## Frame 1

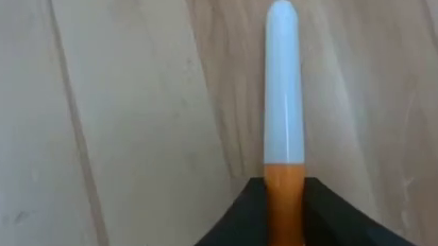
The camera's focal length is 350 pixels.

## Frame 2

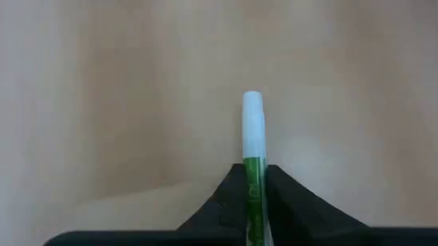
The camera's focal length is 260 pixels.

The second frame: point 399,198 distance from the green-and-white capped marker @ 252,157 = 7.1 centimeters
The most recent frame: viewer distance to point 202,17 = 13.9 centimeters
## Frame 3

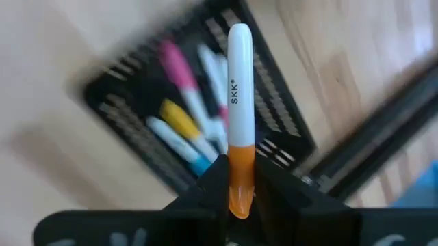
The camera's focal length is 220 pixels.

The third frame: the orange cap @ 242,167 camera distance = 9.4 centimeters
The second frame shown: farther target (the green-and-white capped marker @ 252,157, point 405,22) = point 405,22
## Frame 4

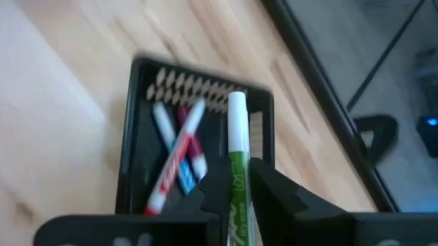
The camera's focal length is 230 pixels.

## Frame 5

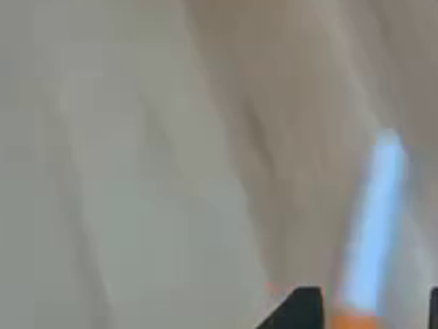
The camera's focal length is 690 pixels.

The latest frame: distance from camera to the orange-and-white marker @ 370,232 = 18.0 centimeters
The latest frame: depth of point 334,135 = 19.7 centimeters
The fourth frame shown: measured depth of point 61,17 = 16.7 centimeters
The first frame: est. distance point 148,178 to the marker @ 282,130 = 4.5 centimeters
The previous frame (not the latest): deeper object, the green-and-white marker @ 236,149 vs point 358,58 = point 358,58
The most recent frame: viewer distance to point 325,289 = 18.3 centimeters
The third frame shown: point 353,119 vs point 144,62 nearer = point 144,62
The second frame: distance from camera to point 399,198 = 11.0 centimeters
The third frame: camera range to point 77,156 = 17.4 centimeters
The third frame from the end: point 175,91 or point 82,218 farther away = point 175,91
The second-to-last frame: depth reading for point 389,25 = 271.1 centimeters
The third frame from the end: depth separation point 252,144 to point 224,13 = 8.8 centimeters
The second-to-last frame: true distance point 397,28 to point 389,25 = 20.2 centimeters
